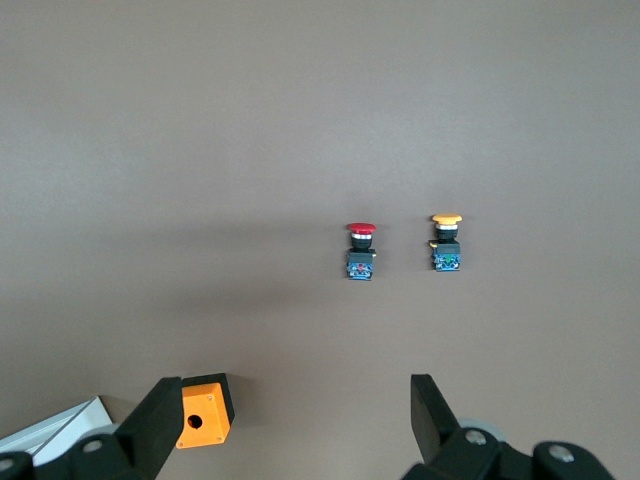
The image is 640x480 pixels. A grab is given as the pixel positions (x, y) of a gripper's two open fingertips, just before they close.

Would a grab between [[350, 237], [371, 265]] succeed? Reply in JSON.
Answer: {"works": false, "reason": "too_narrow"}

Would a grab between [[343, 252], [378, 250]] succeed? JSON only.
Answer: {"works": true}

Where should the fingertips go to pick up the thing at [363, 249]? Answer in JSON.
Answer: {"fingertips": [[340, 250], [382, 250]]}

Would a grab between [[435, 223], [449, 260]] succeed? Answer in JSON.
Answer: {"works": false, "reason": "too_narrow"}

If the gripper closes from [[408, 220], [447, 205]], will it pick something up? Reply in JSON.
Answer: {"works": false, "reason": "slips"}

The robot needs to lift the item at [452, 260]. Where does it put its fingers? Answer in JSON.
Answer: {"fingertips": [[422, 242], [462, 241]]}

